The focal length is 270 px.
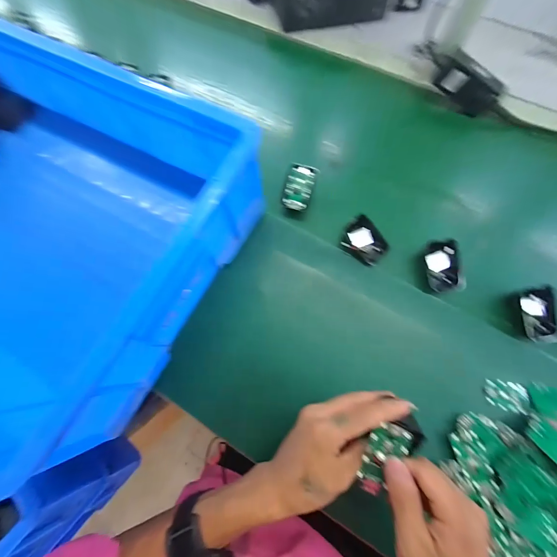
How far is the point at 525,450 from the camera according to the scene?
0.972ft

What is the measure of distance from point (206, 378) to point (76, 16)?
2044mm

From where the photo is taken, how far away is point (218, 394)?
40.3cm

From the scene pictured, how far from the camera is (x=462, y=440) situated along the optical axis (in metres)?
0.307

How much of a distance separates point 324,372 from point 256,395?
0.364 feet

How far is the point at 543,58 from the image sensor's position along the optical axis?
0.629 m

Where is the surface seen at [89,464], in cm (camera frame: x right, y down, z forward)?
(-31.1, 30.6, 44.0)

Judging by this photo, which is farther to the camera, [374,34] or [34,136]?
[374,34]

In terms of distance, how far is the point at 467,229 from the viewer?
960mm

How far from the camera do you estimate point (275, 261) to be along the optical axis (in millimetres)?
447

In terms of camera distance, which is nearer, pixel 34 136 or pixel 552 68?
pixel 34 136

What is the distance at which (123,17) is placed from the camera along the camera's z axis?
1.406m

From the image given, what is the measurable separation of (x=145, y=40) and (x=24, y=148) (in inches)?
61.74

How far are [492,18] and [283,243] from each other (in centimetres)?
83.9

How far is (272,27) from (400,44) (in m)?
0.289

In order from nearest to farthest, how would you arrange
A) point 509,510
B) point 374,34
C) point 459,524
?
point 459,524
point 509,510
point 374,34

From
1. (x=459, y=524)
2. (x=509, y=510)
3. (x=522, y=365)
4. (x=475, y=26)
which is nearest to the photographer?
(x=459, y=524)

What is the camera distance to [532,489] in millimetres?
284

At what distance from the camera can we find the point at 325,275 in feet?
1.408

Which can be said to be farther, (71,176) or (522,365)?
(71,176)

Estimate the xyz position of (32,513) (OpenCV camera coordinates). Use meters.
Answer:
(-0.304, 0.291, 0.332)

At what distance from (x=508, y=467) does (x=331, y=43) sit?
31.99 inches

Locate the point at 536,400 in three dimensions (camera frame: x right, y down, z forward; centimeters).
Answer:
(30.6, 14.5, 31.8)
